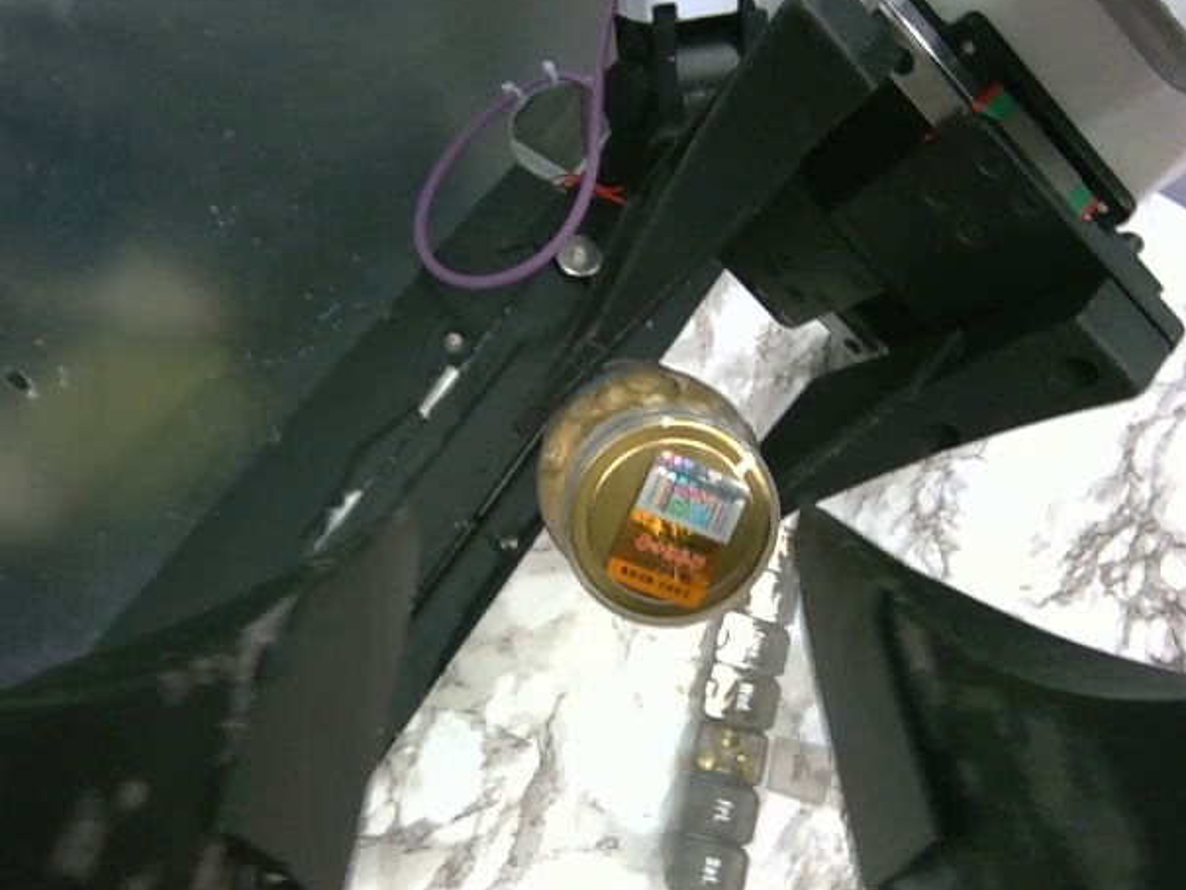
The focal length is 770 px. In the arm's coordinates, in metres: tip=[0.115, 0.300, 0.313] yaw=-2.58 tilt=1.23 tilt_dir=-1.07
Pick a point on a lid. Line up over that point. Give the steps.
Lid: at (673, 502)
Spot straight below the gripper: (601, 531)
Offset right in the image ≈ 0.010 m
Offset up in the image ≈ 0.001 m
Image right, in the arm's axes = (cos(yaw), sin(yaw)) = (cos(-2.58), sin(-2.58)) = (-0.846, -0.533)
Image up, in the arm's axes = (-sin(yaw), cos(yaw)) = (0.533, -0.846)
Move = offset right * image right + offset up * image up = 0.010 * (-0.846, -0.533) + 0.001 * (0.533, -0.846) = (-0.008, -0.006) m
New position = tip + move = (0.115, 0.300) + (-0.008, -0.006) = (0.107, 0.294) m
Distance to move = sqrt((-0.008)^2 + (-0.006)^2) = 0.010 m
Lined up before moving (within 0.02 m)? 0.010 < 0.02, so yes
